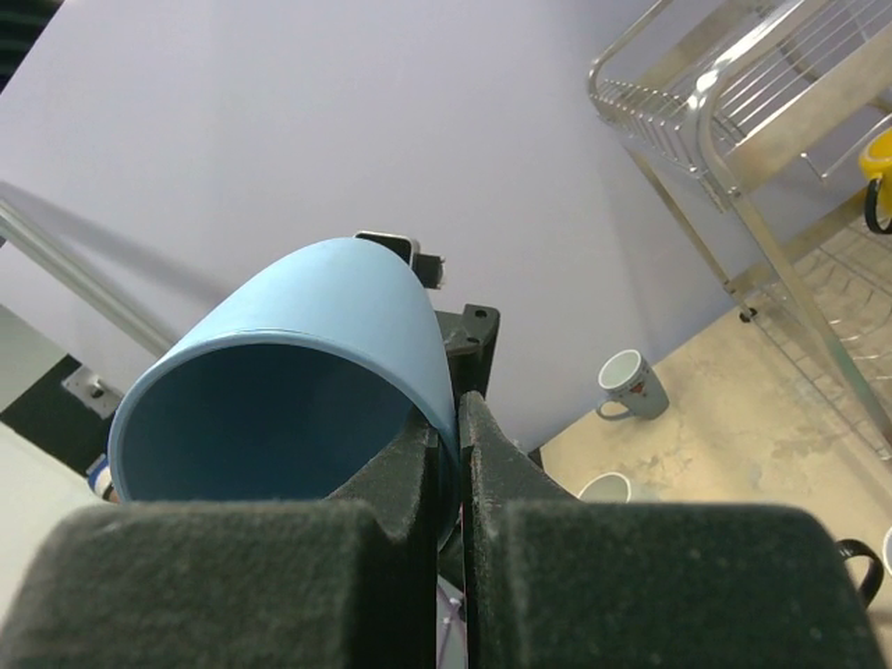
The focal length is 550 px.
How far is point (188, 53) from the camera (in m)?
0.710
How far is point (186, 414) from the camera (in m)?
0.135
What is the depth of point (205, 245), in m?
0.828
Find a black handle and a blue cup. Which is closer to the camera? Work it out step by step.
Black handle: pixel (871, 209), depth ≈ 60.1 cm
Blue cup: pixel (301, 375), depth ≈ 17.7 cm
Depths: 17.7 < 60.1
Closer: blue cup
